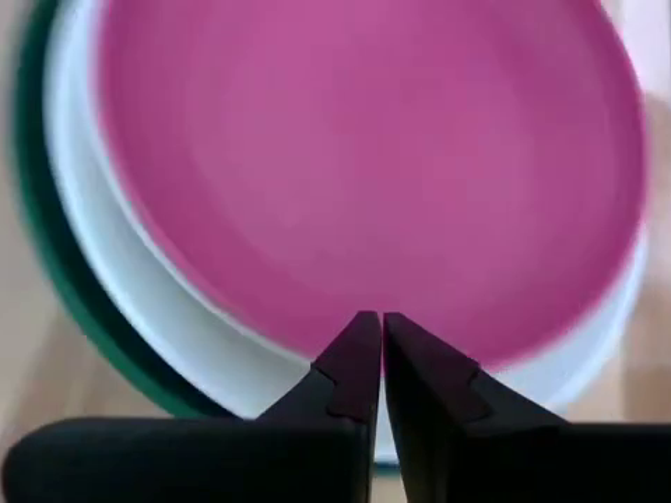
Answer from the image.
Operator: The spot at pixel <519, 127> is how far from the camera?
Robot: ~17.1 centimetres
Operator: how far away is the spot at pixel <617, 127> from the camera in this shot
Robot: ~17.1 centimetres
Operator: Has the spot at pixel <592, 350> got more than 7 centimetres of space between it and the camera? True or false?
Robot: true
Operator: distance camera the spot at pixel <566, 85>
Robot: ~17.5 centimetres
